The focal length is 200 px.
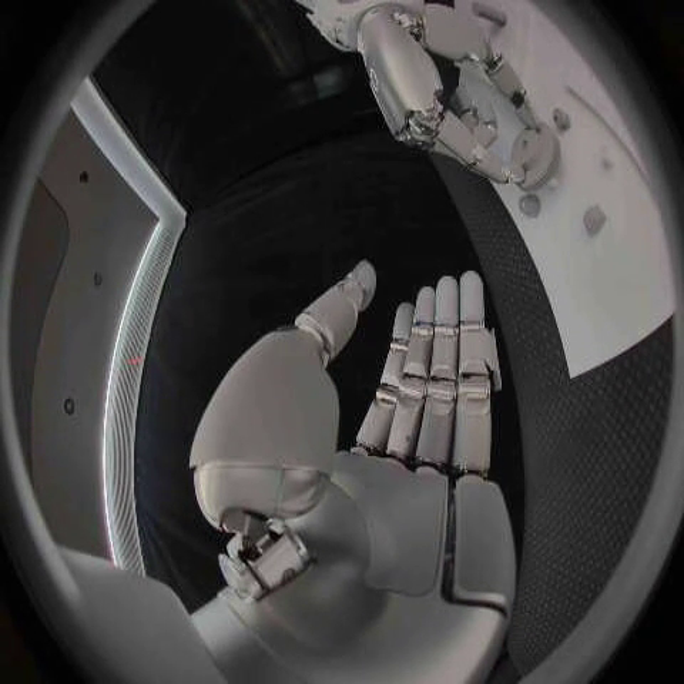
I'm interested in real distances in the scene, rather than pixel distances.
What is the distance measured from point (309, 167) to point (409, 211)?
29.60 inches

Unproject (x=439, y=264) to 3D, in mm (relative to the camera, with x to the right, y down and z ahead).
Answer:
(358, -242, 674)

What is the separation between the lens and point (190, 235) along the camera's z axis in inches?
51.01

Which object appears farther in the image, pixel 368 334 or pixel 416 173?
pixel 416 173

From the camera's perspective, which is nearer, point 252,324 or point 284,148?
point 252,324

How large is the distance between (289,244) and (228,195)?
1005 mm

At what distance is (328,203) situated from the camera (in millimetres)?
912

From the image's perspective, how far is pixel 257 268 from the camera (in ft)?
2.936

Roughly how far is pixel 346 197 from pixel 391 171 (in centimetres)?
28.1

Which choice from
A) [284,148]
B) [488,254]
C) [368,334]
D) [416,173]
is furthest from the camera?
[284,148]

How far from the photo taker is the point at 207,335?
33.99 inches

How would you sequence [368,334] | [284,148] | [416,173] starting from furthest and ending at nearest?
[284,148], [416,173], [368,334]

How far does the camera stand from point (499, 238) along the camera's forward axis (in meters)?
0.225

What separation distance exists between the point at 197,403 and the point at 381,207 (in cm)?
114.4

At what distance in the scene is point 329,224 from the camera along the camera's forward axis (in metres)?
0.862

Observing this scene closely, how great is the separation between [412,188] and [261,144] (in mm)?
1196

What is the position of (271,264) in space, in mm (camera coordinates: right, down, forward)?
(-357, -306, 877)

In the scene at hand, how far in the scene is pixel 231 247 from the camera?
1.023 m

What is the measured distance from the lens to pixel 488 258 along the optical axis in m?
0.261

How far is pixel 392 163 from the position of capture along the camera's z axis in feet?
2.990

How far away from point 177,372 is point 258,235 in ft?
2.549

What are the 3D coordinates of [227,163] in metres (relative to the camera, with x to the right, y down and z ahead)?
(-0.980, -1.200, 1.182)
